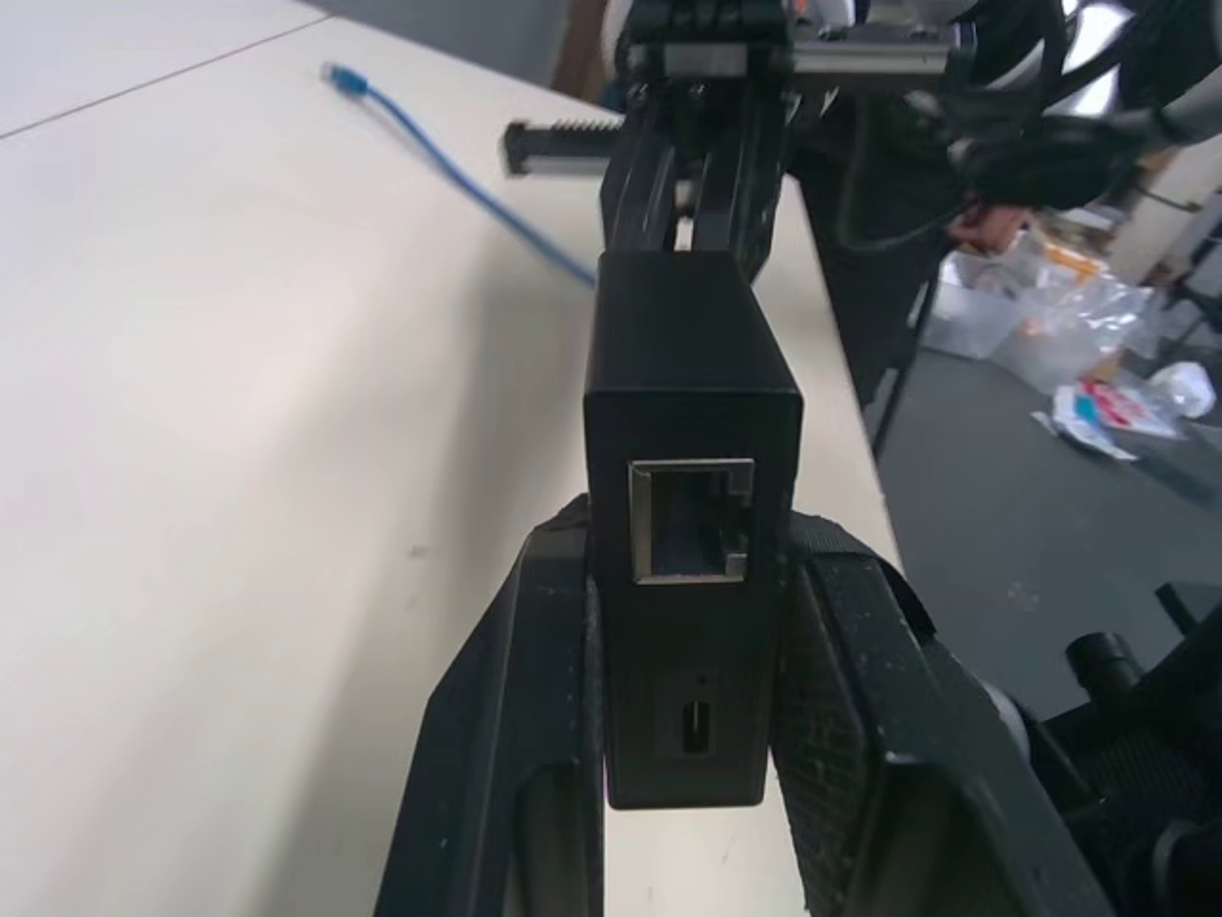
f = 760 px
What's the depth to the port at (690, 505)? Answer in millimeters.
The camera is 72 millimeters from the port at (690, 505).
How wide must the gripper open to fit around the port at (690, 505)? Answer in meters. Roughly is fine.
I'd estimate 0.01 meters.
